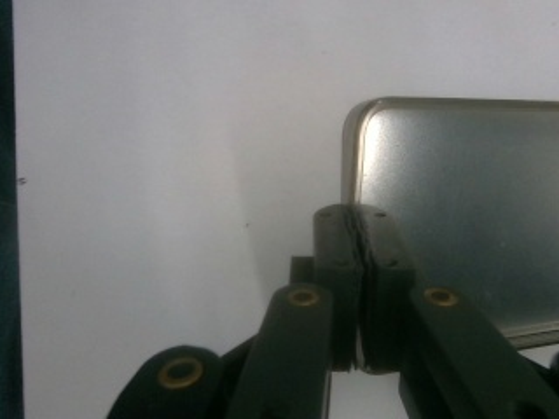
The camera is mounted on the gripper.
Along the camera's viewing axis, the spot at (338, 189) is 175 mm out.
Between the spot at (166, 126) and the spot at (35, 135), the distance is 54 mm.
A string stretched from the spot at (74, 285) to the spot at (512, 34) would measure 257 mm.
